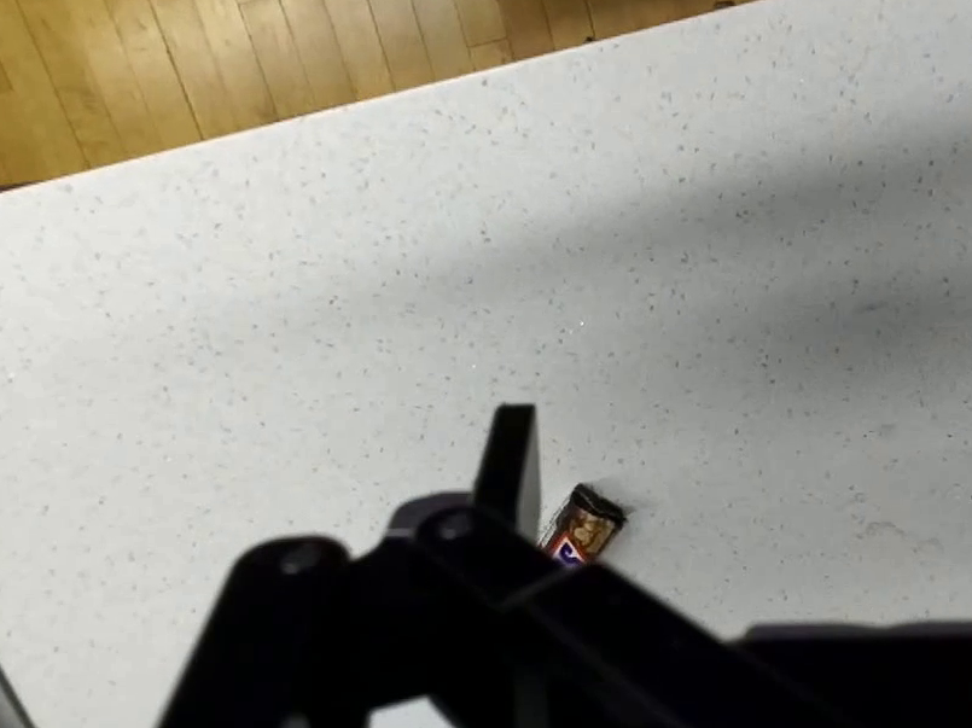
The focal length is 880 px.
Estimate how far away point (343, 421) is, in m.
0.474
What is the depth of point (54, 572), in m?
0.503
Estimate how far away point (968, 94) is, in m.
0.421
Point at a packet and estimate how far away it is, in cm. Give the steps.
Position in the image: (586, 526)
Endpoints: (558, 511), (606, 545)
Apparent size = sqrt((606 - 558)**2 + (545 - 511)**2) = 59 px
True size ~ 3.2 cm
Depth = focal length * true size / apparent size = 880 * 3.2 / 59 = 47.7 cm
